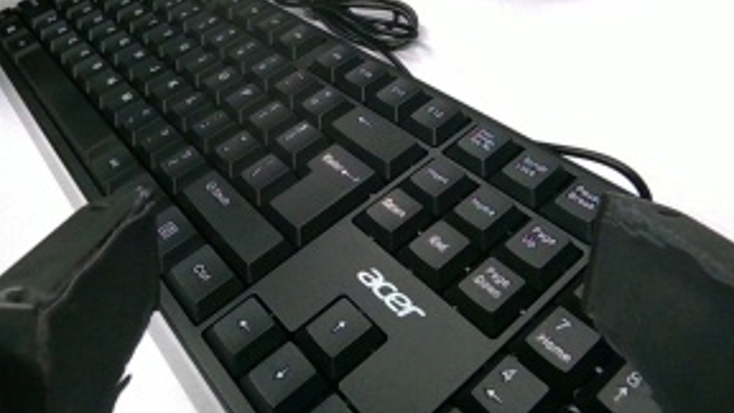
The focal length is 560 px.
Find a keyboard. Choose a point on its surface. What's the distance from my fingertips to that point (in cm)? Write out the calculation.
Where the fingertips would meet: pixel (359, 208), depth ≈ 11.2 cm
Keyboard: pixel (373, 220), depth ≈ 17.1 cm
Ahead = object depth − fingertip depth = 17.1 − 11.2 = 5.9 cm
Right of the fingertips ≈ 0.9 cm
Down from the fingertips ≈ 0.7 cm
Straight-line distance = √(ahead² + right² + down²) = √(5.9² + 0.9² + 0.7²) = 6.0 cm
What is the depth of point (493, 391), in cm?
12.9
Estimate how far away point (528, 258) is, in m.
0.150
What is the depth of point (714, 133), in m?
0.198
